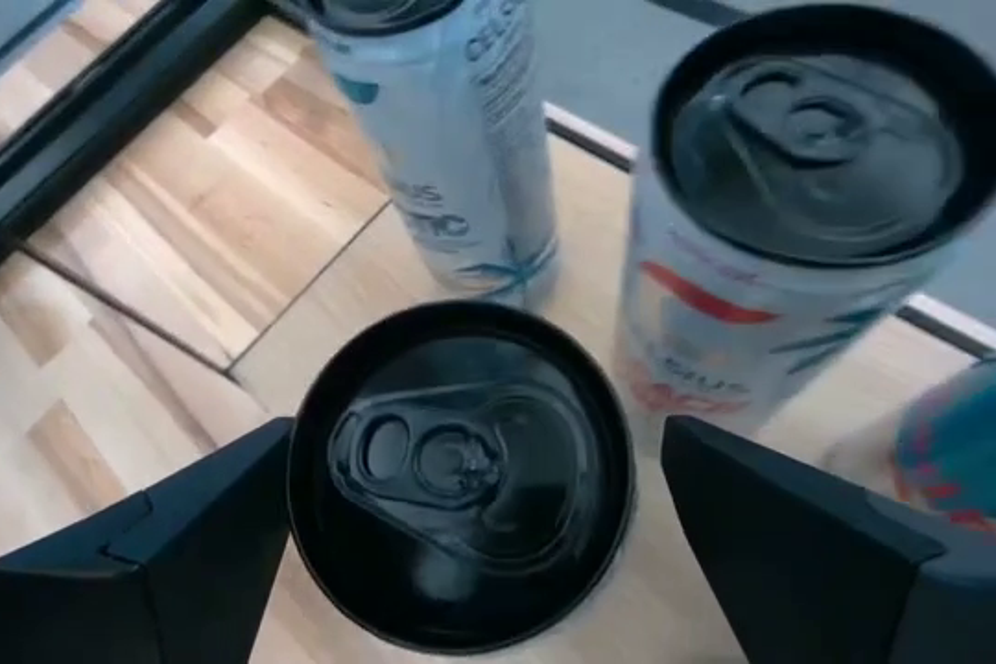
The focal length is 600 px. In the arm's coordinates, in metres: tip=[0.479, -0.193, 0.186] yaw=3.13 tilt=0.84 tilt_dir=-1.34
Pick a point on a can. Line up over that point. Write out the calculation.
Can: pixel (825, 168)
Going straight down, the gripper lands at: (566, 550)
Error right in the picture ≈ 0.061 m
Error up in the picture ≈ 0.037 m
Picture right, in the arm's axes = (cos(yaw), sin(yaw)) = (cos(3.13), sin(3.13)) = (-1.000, 0.012)
Picture up, in the arm's axes = (-sin(yaw), cos(yaw)) = (-0.012, -1.000)
Move = error right × picture right + error up × picture up = 0.061 × (-1.000, 0.012) + 0.037 × (-0.012, -1.000) = (-0.061, -0.036) m
New position = tip + move = (0.479, -0.193) + (-0.061, -0.036) = (0.418, -0.229) m
Distance to move = √((-0.061)² + (-0.036)²) = 0.071 m
Lined up before moving (within 0.02 m)? 0.071 ≥ 0.02, so no
